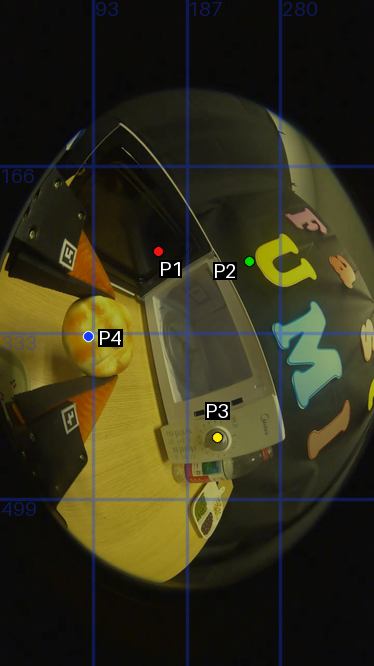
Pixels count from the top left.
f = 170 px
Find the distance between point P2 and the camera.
About 68.5 cm.
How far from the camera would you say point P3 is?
About 22.4 cm.
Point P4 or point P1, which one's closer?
Point P4.
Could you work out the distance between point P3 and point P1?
About 34.9 cm.
